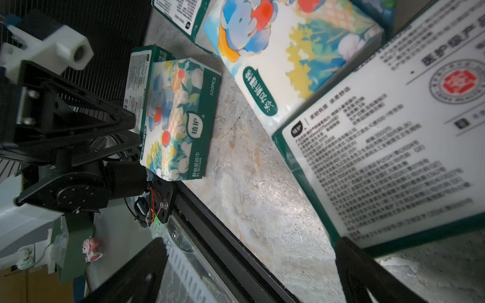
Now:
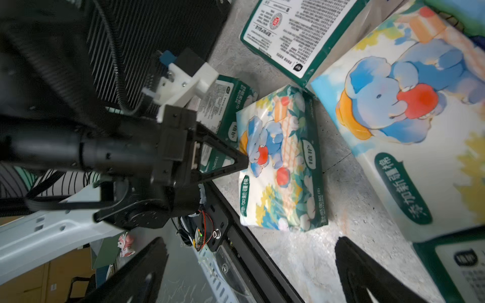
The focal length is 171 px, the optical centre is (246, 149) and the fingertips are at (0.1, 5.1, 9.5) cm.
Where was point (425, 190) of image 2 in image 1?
[271, 86]
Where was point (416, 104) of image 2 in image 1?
[261, 17]
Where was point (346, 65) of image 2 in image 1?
[220, 2]
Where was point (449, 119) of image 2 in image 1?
[279, 22]
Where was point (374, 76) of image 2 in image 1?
[237, 4]
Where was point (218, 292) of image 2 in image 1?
[173, 259]
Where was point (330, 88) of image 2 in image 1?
[212, 26]
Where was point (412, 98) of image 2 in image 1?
[259, 13]
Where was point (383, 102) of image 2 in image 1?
[243, 23]
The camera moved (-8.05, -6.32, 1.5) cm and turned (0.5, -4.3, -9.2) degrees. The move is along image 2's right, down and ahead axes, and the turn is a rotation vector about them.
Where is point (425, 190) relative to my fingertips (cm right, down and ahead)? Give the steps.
Match in image 1: (271, 86)
Lens distortion: small
Corrected for the turn = (271, 86) rotated by (-0.5, 4.3, 9.2) degrees = (294, 93)
Disparity in x = 294 - 425 = -131 px
Pixels from centre = 294 - 246 = 48 px
Depth = (focal length · move right - pixels from centre · move ahead) / disparity = (171 · (-8.05) - 48 · 1.5) / (-131) = (-1376.55 - 72) / (-131) = -1448.55 / (-131) = 11.1 cm
Right of the camera ≈ 11.7 cm
Down from the camera ≈ 2.5 cm
Offset = (right, down, depth) - fingertips = (11.7, 2.5, 11.1) - (0.1, 5.1, 9.5) = (11.6, -2.6, 1.6) cm
Between the fingers? no
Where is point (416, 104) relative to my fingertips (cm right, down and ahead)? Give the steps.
Match in image 1: (261, 17)
Lens distortion: small
Corrected for the turn = (261, 17) rotated by (-0.5, 4.3, 9.2) degrees = (295, 23)
Disparity in x = 295 - 416 = -121 px
Pixels from centre = 295 - 246 = 49 px
Depth = (focal length · move right - pixels from centre · move ahead) / disparity = (171 · (-8.05) - 49 · 1.5) / (-121) = (-1376.55 - 73.5) / (-121) = -1450.05 / (-121) = 12.0 cm
Right of the camera ≈ 12.0 cm
Down from the camera ≈ -3.0 cm
Offset = (right, down, depth) - fingertips = (12.0, -3.0, 12.0) - (0.1, 5.1, 9.5) = (11.9, -8.1, 2.5) cm
Between the fingers? no
